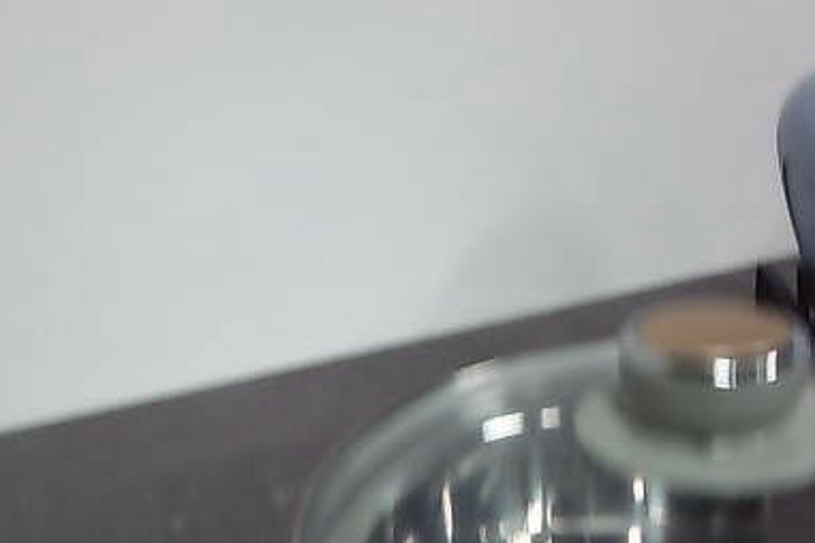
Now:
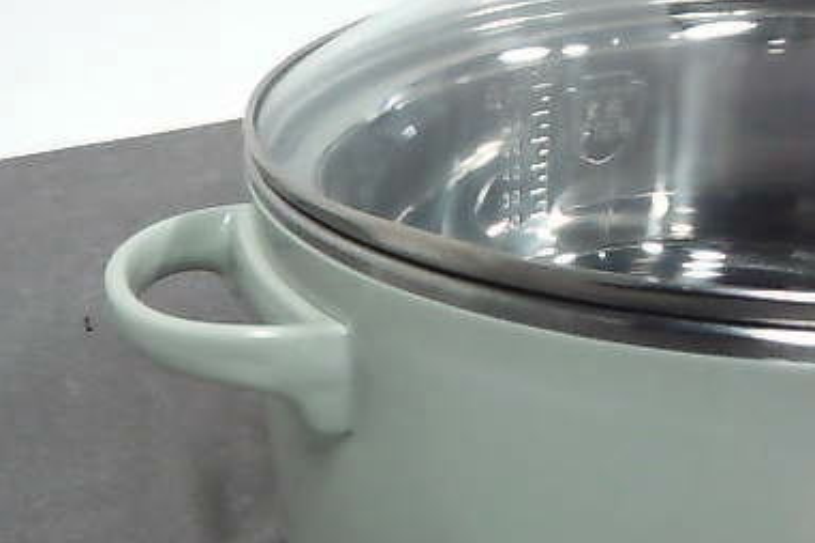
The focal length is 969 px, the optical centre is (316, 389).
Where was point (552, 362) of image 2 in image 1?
out of view
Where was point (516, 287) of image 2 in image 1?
out of view
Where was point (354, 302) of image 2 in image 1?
out of view
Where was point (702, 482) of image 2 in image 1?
out of view
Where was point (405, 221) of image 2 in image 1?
out of view
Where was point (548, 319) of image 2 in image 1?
out of view
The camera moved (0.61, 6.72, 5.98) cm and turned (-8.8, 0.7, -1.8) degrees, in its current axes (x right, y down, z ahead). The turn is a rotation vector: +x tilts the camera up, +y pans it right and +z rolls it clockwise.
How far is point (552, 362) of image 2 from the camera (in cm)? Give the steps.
Same point in image 1: out of view, so can't triangulate
Depth ≈ 15.3 cm
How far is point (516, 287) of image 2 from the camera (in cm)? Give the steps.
Same point in image 1: out of view, so can't triangulate
Depth ≈ 15.3 cm
